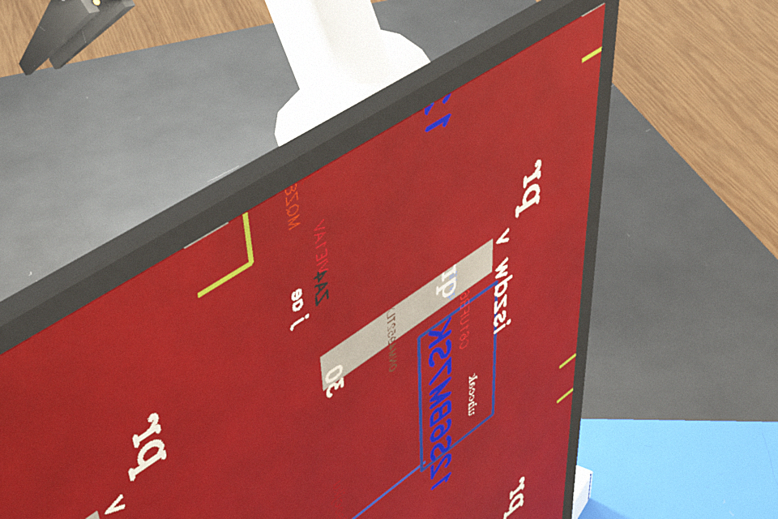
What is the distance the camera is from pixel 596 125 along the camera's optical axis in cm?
48.0

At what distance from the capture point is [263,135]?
47.26 inches

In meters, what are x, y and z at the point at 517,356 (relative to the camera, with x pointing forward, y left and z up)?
(0.516, -0.051, -0.039)

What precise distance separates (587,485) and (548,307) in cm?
35.2

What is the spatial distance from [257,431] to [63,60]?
0.752m

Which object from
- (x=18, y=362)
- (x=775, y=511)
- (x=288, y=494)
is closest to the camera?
(x=18, y=362)

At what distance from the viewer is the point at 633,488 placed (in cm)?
86.1

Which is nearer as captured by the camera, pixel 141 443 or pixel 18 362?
pixel 18 362

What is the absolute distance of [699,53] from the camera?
288.7cm

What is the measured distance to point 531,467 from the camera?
0.572 m

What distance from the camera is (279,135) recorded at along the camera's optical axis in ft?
3.094

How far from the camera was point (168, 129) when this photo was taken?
1213 mm

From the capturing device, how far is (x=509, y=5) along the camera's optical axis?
4.513ft

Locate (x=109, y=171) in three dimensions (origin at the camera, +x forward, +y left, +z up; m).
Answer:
(1.163, 0.252, 0.079)

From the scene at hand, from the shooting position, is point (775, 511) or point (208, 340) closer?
point (208, 340)

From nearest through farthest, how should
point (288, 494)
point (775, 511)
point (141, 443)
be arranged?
point (141, 443) < point (288, 494) < point (775, 511)

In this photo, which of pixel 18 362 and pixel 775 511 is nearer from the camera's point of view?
pixel 18 362

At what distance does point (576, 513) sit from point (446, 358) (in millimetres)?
395

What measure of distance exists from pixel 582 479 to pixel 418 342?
41.0 centimetres

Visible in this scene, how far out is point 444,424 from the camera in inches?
19.59

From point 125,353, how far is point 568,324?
0.774 feet

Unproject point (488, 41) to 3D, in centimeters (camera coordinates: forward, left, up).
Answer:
(41.1, -3.2, 6.9)

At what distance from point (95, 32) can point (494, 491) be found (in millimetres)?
647
